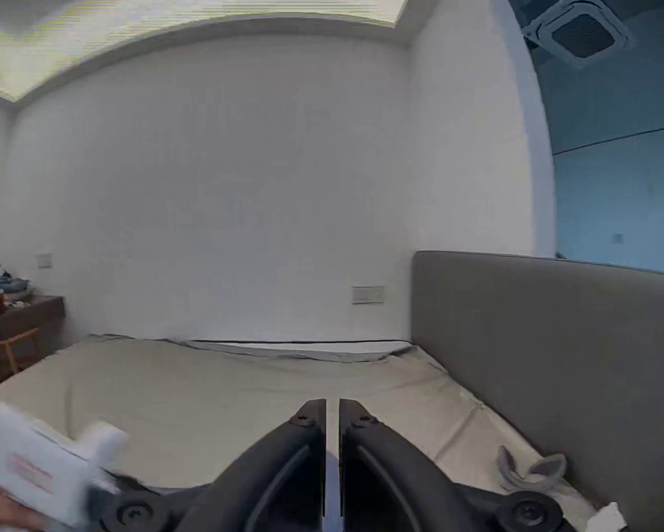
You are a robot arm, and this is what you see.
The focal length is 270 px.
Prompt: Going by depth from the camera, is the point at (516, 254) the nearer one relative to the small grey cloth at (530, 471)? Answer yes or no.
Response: no

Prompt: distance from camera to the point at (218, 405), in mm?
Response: approximately 775 mm

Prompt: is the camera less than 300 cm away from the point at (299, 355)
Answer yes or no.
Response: yes

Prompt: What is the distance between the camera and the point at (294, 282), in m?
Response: approximately 1.420 m

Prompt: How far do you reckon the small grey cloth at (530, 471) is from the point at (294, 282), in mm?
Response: approximately 1271 mm

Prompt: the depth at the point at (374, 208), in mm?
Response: approximately 1438 mm

